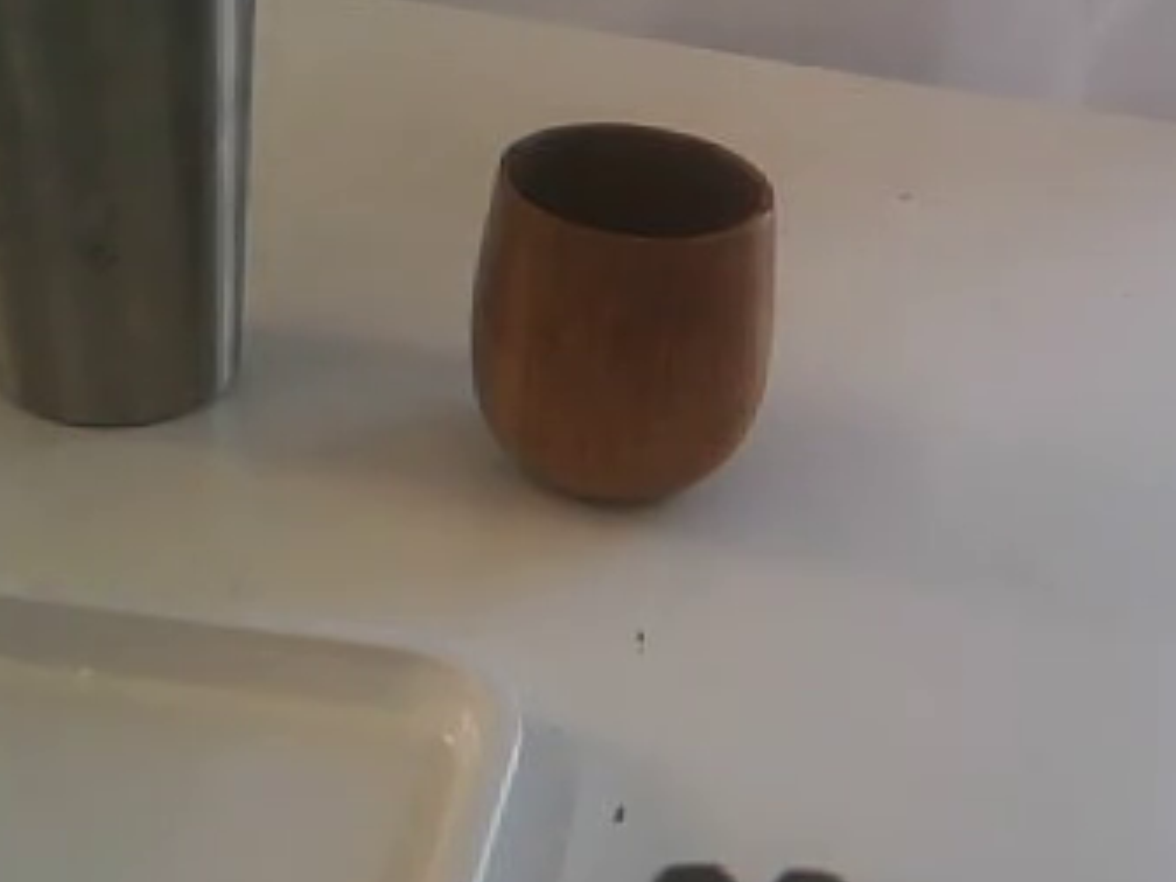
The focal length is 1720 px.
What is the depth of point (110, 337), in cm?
42.6
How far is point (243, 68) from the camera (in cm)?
41.1
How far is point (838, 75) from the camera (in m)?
0.735
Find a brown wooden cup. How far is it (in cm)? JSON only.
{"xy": [624, 274], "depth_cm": 39.0}
